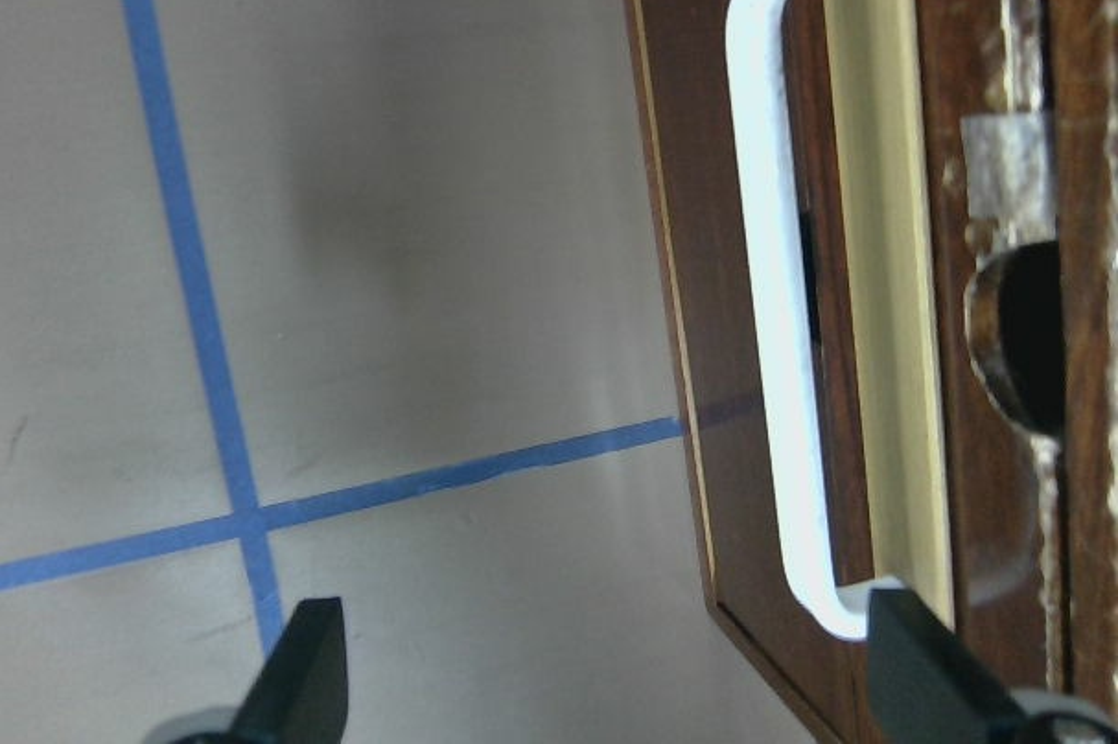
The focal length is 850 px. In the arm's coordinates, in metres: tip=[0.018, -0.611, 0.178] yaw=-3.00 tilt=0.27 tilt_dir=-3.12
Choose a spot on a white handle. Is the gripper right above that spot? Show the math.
White handle: pixel (756, 6)
Where the gripper would land: (439, 384)
Error right in the image ≈ 0.047 m
Error up in the image ≈ 0.117 m
Image right, in the arm's axes = (cos(yaw), sin(yaw)) = (cos(-3.00), sin(-3.00)) = (-0.990, -0.141)
Image up, in the arm's axes = (-sin(yaw), cos(yaw)) = (0.141, -0.990)
Move = error right × image right + error up × image up = 0.047 × (-0.990, -0.141) + 0.117 × (0.141, -0.990) = (-0.030, -0.122) m
Target = tip + move = (0.018, -0.611) + (-0.030, -0.122) = (-0.012, -0.733) m
Length of the move = √((-0.030)² + (-0.122)²) = 0.126 m
Lined up (within 0.02 m)? 0.126 ≥ 0.02, so no
